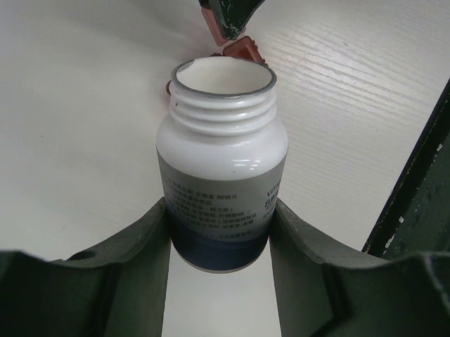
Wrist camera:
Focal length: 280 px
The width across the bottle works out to 5 cm.
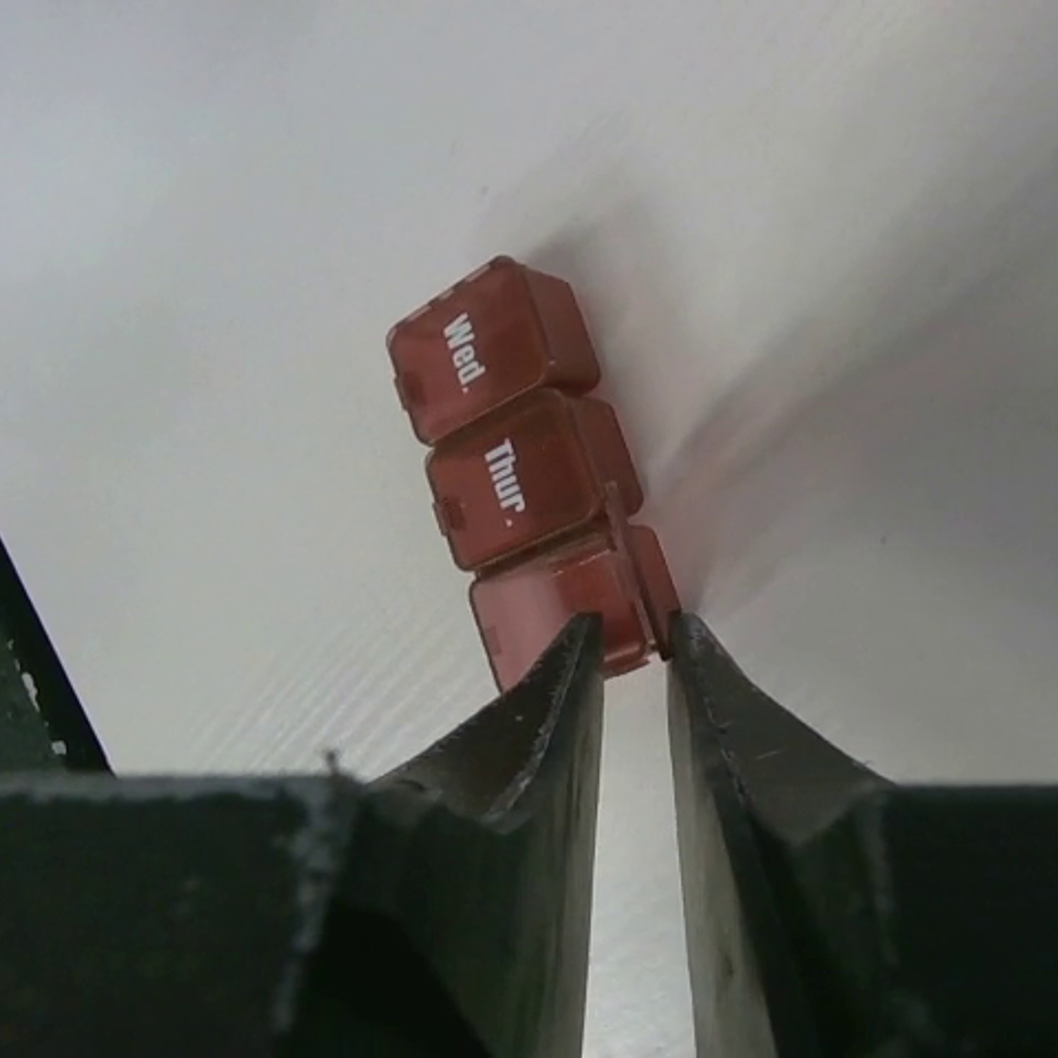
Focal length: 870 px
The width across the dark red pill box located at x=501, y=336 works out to 3 cm.
